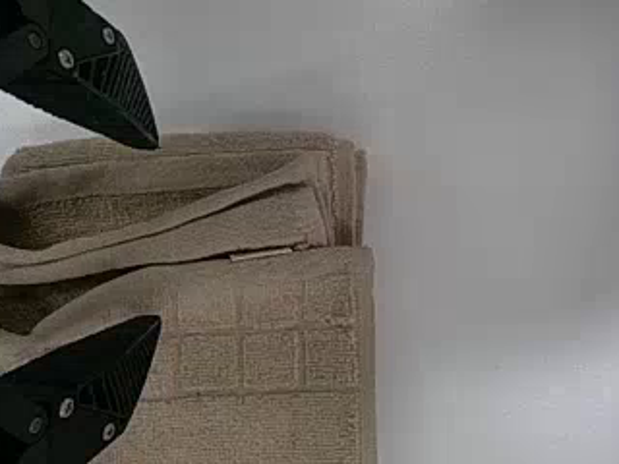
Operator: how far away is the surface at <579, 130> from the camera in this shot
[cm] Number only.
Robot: 26.1
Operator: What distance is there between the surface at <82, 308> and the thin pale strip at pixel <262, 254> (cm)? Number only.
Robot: 10.4
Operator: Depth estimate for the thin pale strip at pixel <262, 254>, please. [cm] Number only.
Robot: 23.9
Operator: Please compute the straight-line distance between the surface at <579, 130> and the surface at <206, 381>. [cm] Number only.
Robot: 27.5
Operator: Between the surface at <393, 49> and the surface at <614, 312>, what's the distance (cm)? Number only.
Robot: 22.1
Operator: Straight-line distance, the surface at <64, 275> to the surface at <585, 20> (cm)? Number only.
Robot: 34.8
